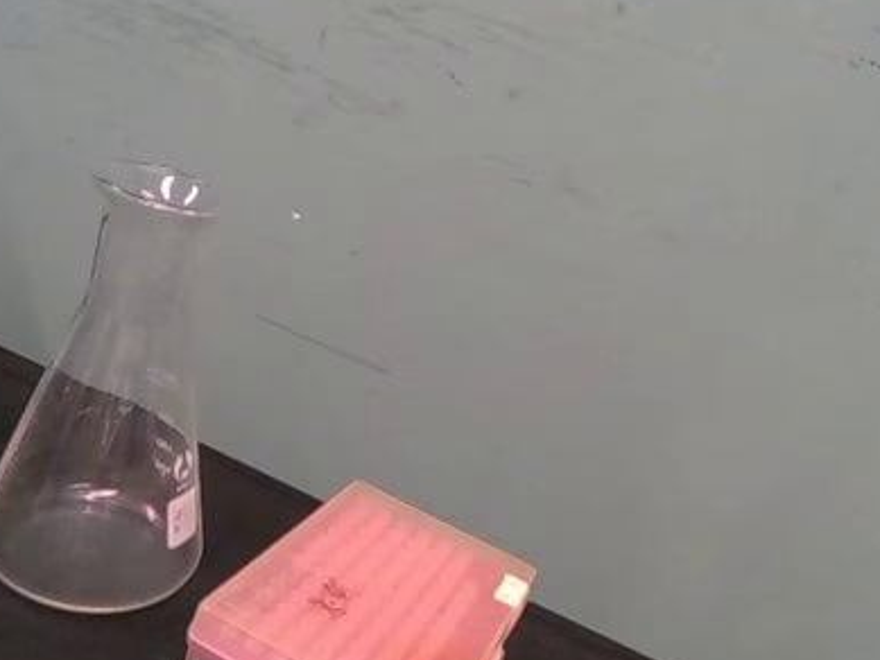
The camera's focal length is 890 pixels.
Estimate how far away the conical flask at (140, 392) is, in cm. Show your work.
True size: about 15.0 cm
Endpoints: (60, 609), (210, 204)
Size in the image = sqrt((210 - 60)^2 + (609 - 204)^2) = 432 px
Depth = focal length * true size / size in the image = 890 * 15.0 / 432 = 30.9 cm
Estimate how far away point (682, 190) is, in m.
0.56
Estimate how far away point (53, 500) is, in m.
0.30
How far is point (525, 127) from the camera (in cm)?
58.4
